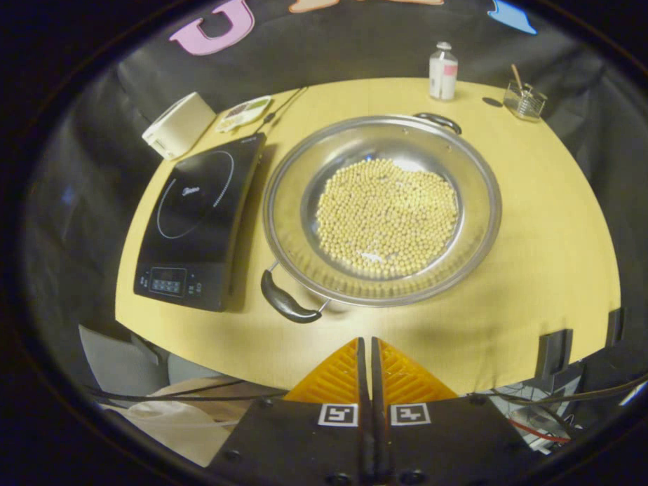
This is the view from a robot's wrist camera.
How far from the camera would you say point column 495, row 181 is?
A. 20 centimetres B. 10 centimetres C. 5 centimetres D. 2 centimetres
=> A
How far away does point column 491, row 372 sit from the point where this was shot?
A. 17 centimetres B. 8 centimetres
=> A
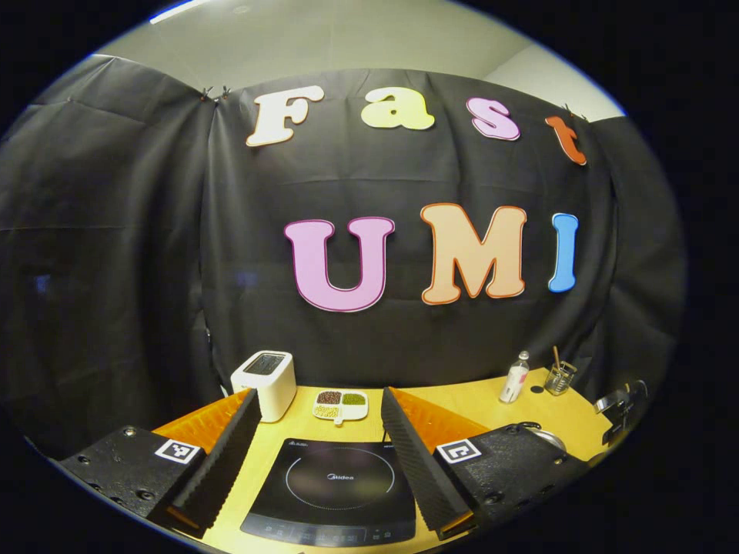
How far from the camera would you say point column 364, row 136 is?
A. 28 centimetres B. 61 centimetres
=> B
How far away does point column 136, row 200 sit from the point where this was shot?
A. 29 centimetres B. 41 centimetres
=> B
